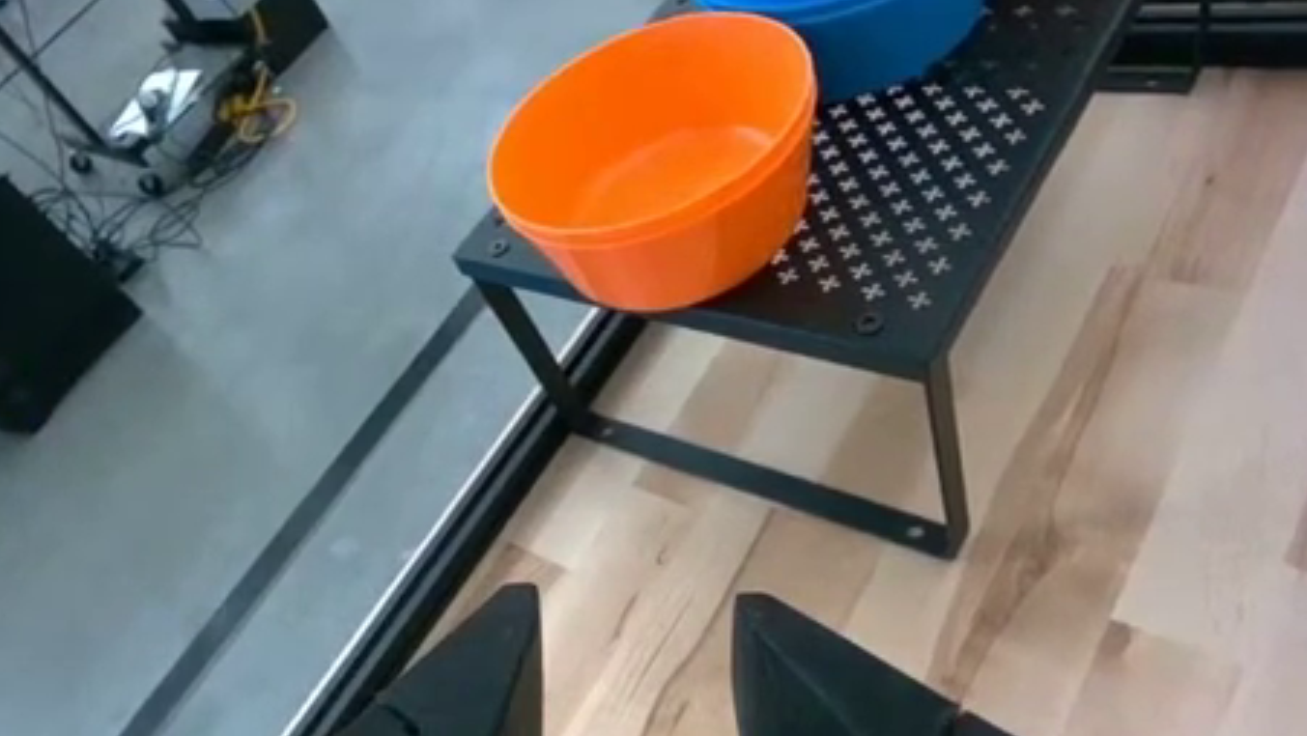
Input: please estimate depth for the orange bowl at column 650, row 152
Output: Approx. 38.0 cm
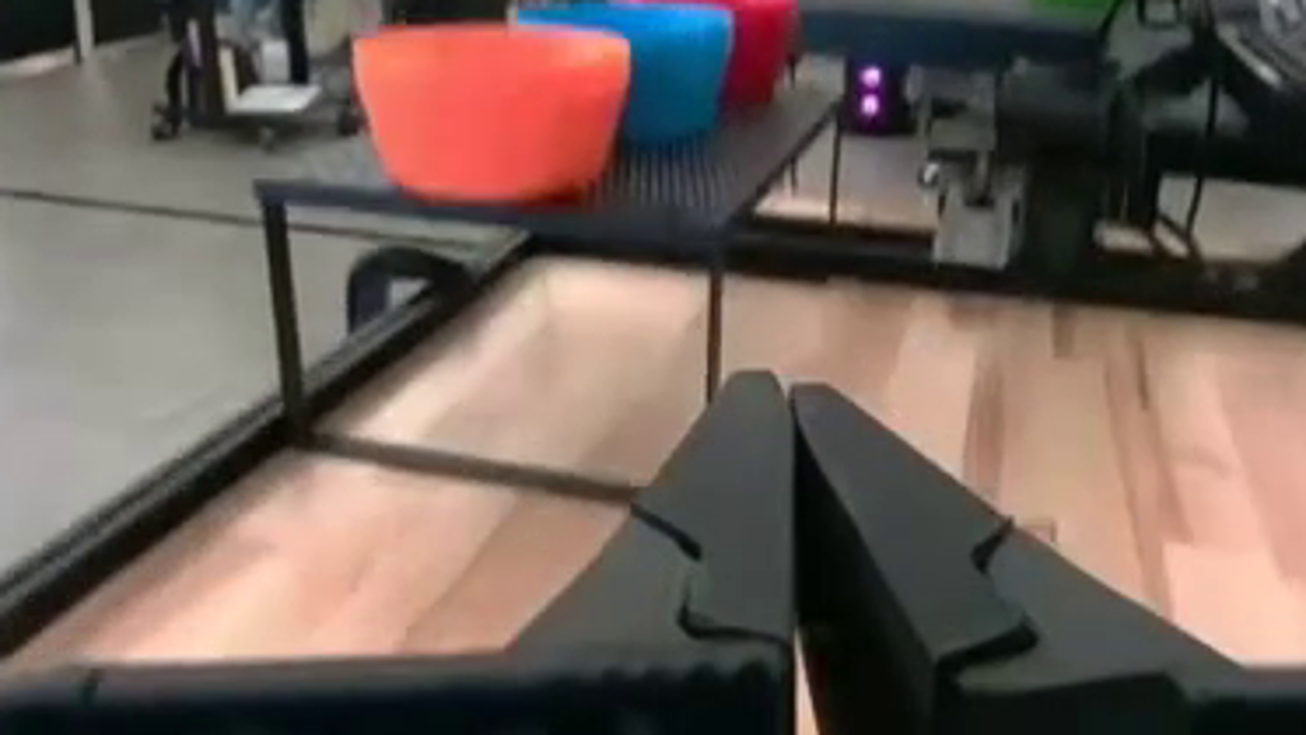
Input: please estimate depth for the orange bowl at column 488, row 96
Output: Approx. 48.8 cm
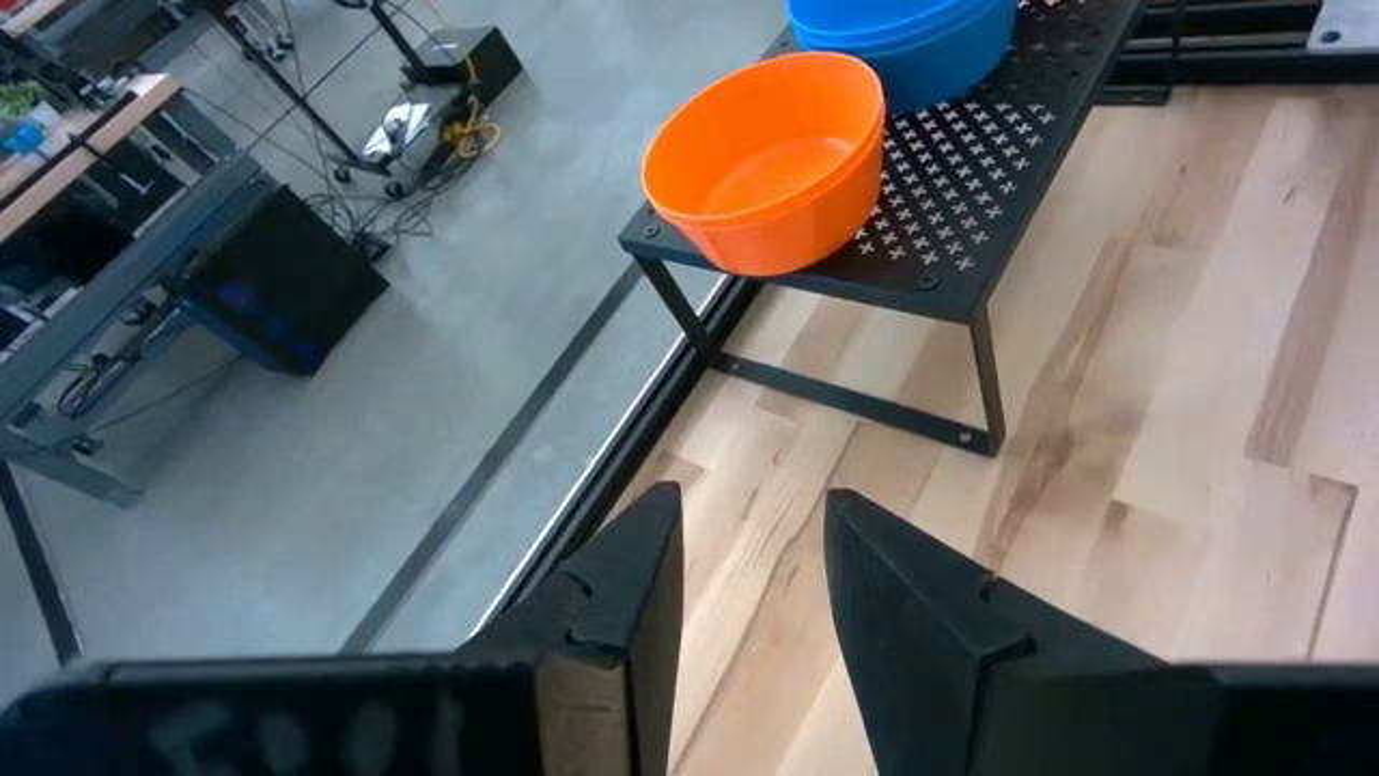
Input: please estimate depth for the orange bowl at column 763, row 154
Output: Approx. 38.1 cm
